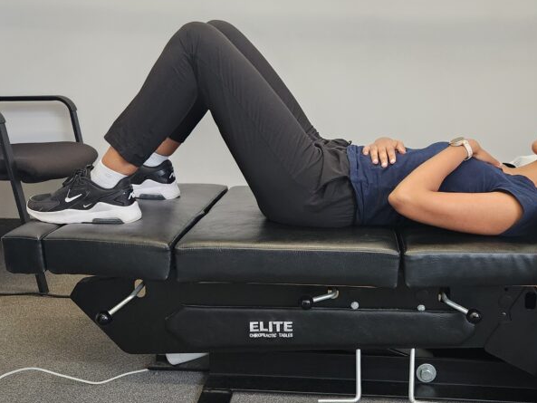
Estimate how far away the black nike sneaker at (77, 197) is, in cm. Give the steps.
Edge pixels: (26, 206), (138, 204)
True span across the line of sight ≈ 27.3 cm
Apparent span = √((138 − 26)² + (206 − 204)²) = 112 px
Focal length ≈ 620 px
Depth = focal length × true span / apparent span = 620 × 27.3 / 112 = 151.1 cm
